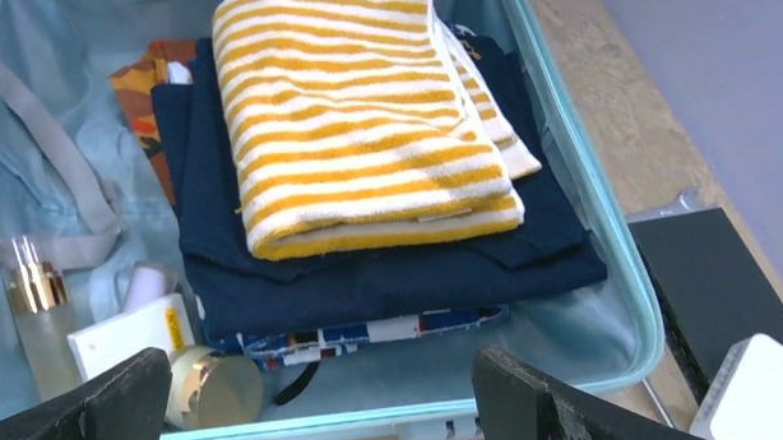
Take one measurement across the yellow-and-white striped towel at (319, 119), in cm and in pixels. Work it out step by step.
Actual size ~ 16.3 cm
Edges: (230, 133), (471, 97)
Apparent size = sqrt((471 - 230)**2 + (133 - 97)**2) = 244 px
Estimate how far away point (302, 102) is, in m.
0.34
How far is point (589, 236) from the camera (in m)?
0.37
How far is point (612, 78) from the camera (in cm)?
59.1
